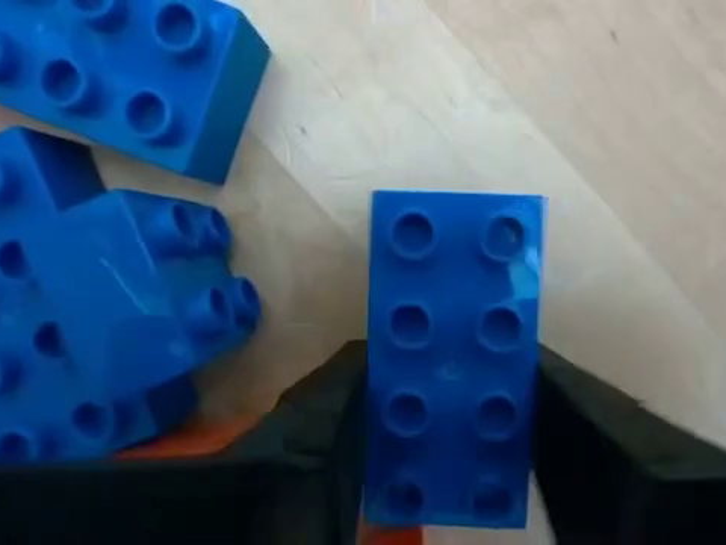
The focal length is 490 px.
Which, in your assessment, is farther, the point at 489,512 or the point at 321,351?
the point at 321,351

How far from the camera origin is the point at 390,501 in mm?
86

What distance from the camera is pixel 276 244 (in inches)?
4.34

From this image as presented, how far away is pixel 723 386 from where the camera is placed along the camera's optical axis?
10.3 centimetres

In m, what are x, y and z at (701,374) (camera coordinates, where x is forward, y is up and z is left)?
(0.103, -0.023, -0.076)

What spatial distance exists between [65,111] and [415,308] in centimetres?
7.1

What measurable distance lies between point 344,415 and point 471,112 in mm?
69

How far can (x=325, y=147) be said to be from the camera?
0.352 feet

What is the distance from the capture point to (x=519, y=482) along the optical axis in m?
0.083

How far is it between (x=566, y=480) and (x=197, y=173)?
86 millimetres

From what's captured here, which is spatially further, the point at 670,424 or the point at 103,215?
the point at 103,215

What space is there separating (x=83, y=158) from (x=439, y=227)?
0.256ft

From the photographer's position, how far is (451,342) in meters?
0.083

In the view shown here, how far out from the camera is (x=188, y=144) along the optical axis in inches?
3.58

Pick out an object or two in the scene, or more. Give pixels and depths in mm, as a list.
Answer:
- blue eight-stud plastic brick (452, 356): 83 mm

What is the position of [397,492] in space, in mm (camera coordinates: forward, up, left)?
(86, -39, -6)

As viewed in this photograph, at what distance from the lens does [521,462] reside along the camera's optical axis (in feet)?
0.273

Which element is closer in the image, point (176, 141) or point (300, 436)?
point (300, 436)
